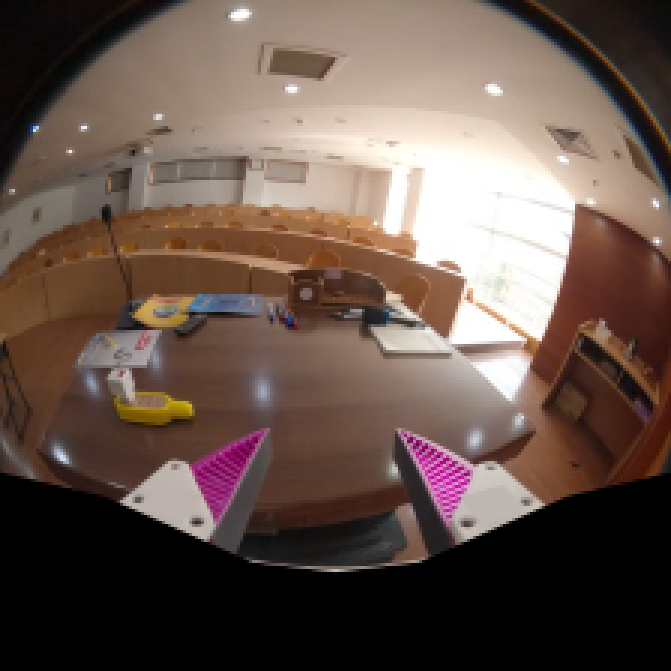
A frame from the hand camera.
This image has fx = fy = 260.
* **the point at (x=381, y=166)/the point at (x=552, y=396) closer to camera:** The point at (x=552, y=396)
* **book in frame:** Yep
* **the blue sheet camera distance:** 92 cm
